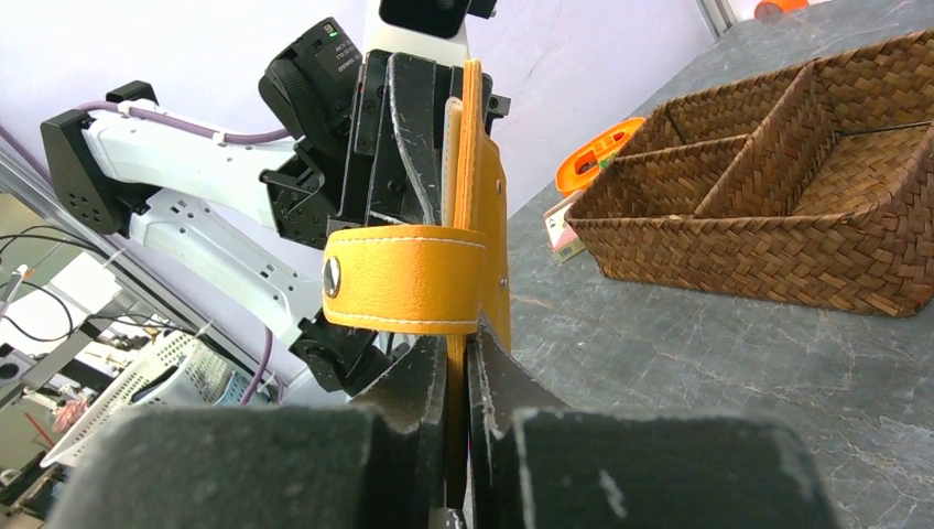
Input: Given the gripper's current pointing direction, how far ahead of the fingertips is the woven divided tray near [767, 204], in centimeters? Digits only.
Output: 18.7
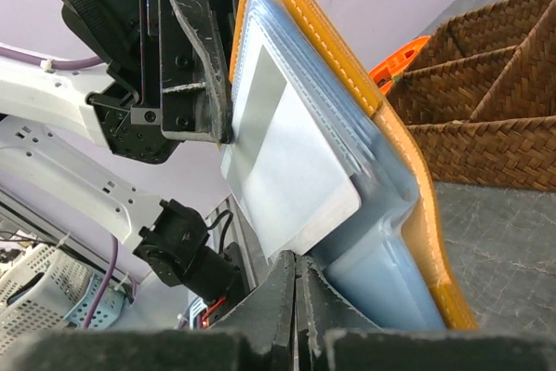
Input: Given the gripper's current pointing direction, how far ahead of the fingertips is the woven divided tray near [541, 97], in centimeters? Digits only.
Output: 22.7
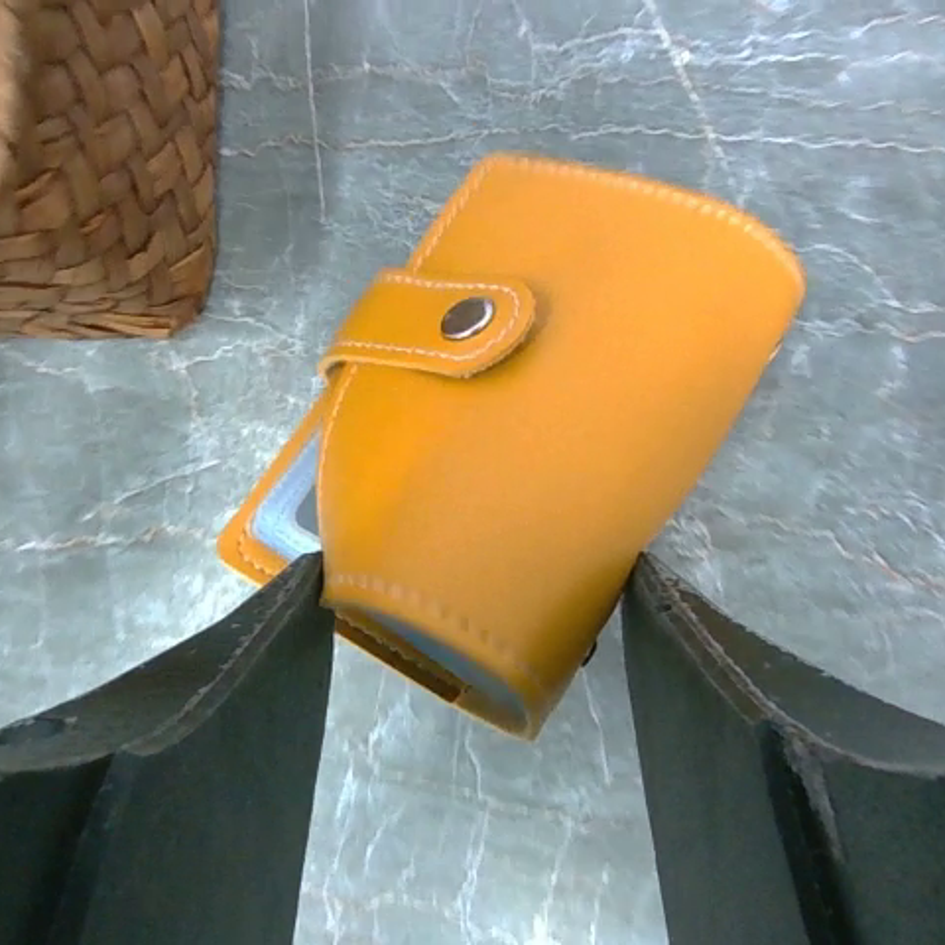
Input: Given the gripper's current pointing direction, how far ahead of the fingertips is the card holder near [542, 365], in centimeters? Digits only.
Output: 2.1
